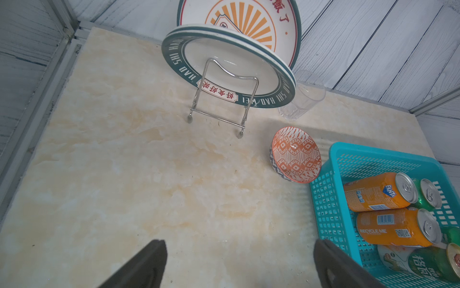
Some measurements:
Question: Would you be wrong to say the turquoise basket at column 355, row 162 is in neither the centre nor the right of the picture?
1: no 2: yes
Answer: 2

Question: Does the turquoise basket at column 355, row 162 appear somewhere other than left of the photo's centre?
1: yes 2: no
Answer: 1

